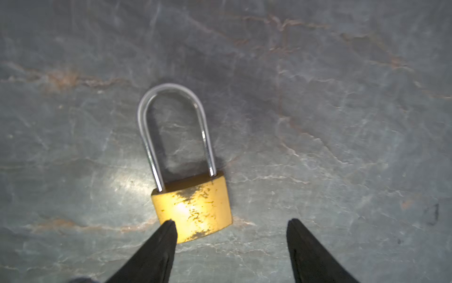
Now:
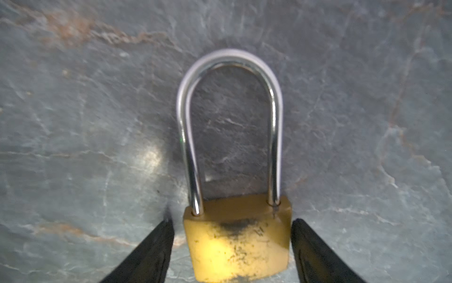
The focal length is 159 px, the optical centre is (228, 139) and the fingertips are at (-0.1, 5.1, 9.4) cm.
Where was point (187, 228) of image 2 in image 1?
[154, 201]
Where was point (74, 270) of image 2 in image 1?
[67, 260]
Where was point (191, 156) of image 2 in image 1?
[151, 150]
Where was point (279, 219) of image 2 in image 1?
[216, 184]
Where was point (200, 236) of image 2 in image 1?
[164, 205]
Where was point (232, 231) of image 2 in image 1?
[185, 197]
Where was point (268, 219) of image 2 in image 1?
[209, 185]
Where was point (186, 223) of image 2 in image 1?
[153, 198]
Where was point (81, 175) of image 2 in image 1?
[72, 177]
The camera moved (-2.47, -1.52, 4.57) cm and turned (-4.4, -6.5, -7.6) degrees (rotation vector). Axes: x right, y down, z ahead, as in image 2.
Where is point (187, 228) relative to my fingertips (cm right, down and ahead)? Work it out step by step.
In image 1: (154, 201)
Lens distortion: small
Without the rotation = (154, 201) rotated by (4.4, 6.5, 7.6) degrees = (170, 176)
Parallax in y = 176 - 228 = -52 px
Pixels from centre = 176 - 139 = 37 px
Depth = (focal length × move down - pixels from centre × move ahead) / parallax = (159 × (-1.52) - 37 × 4.57) / (-52) = (-241.68 - 169.09) / (-52) = -410.77 / (-52) = 7.9 cm
Right of the camera ≈ -2.1 cm
Down from the camera ≈ 4.1 cm
From the fingertips = (right, down, depth) - fingertips = (-2.1, 4.1, 7.9) - (-0.1, 5.1, 9.4) = (-2.0, -1.0, -1.5) cm
Would the fingertips close on that exact spot? maybe
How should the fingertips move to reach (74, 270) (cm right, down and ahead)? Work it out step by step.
In image 1: (67, 260)
Lens distortion: small
Without the rotation = (67, 260) rotated by (4.4, 6.5, 7.6) degrees = (95, 214)
Parallax in y = 214 - 270 = -56 px
Pixels from centre = 214 - 139 = 75 px
Depth = (focal length × move down - pixels from centre × move ahead) / parallax = (159 × (-1.52) - 75 × 4.57) / (-56) = (-241.68 - 342.75) / (-56) = -584.43 / (-56) = 10.4 cm
Right of the camera ≈ -10.1 cm
Down from the camera ≈ 8.0 cm
From the fingertips = (right, down, depth) - fingertips = (-10.1, 8.0, 10.4) - (-0.1, 5.1, 9.4) = (-10.0, 2.9, 1.0) cm
Would the fingertips close on that exact spot? no
